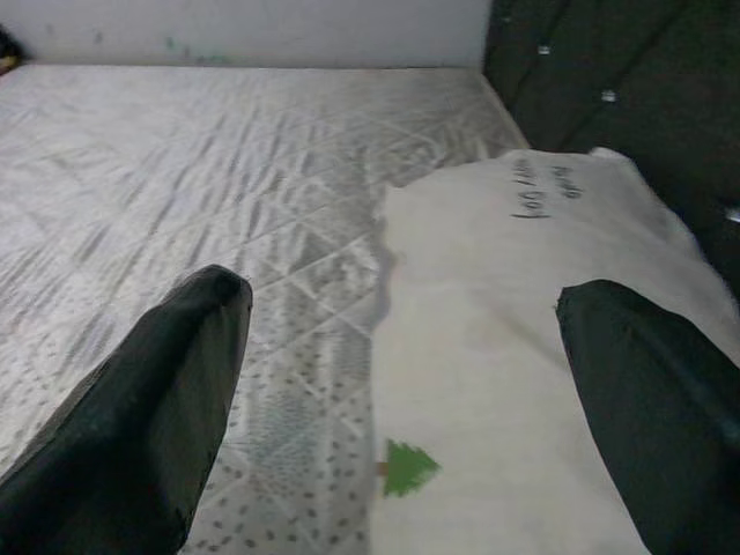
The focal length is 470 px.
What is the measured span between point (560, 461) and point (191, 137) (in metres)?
0.911

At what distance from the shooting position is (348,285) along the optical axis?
0.631m

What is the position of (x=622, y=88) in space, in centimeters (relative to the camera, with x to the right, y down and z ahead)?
(32.7, -24.1, 61.1)

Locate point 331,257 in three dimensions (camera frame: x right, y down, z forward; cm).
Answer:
(-5.5, -2.4, 67.4)

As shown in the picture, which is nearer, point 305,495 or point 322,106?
point 305,495

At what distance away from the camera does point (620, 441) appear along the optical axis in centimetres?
8.2

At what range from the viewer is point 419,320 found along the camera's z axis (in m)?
0.409

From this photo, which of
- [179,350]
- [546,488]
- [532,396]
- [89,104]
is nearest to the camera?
[179,350]

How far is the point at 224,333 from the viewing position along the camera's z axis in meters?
0.085

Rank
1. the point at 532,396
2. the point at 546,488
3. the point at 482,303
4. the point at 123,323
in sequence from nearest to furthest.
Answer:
the point at 546,488 < the point at 532,396 < the point at 482,303 < the point at 123,323

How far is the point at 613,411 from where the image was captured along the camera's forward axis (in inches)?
3.31

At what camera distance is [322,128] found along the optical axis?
3.260 ft

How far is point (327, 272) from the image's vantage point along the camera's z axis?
65.0cm

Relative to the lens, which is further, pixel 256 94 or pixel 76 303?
pixel 256 94

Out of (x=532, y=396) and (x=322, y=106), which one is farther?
(x=322, y=106)

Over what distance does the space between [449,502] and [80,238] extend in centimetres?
64.9

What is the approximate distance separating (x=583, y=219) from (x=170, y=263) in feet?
1.716

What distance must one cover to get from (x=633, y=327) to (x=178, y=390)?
7.2 centimetres

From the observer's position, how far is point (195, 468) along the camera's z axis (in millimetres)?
76

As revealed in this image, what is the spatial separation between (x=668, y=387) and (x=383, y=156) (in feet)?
2.852

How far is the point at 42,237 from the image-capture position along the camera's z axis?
695mm

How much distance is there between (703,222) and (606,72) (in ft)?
0.941

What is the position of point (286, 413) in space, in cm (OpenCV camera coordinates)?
(-8.5, 14.1, 48.2)
